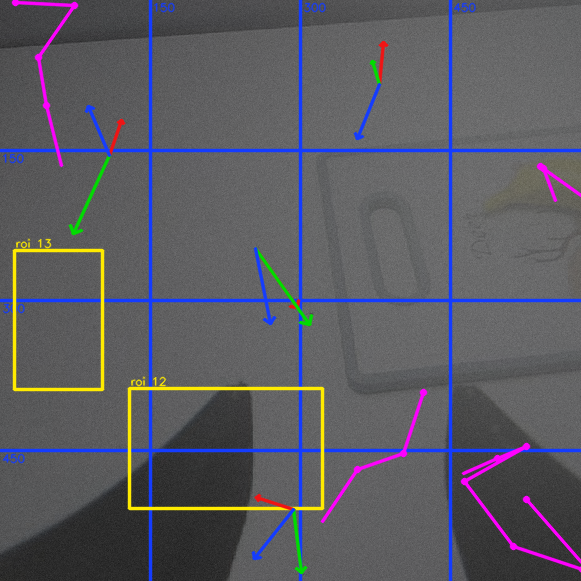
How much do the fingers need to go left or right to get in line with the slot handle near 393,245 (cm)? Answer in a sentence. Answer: Lining my fingers up with the slot handle near 393,245 takes a sideways move of 3.7 cm to the right.
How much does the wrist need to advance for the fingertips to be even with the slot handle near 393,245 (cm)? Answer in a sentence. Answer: Along the gripper's pointing direction, the slot handle near 393,245 lies ahead of the fingertips by 30.1 cm.
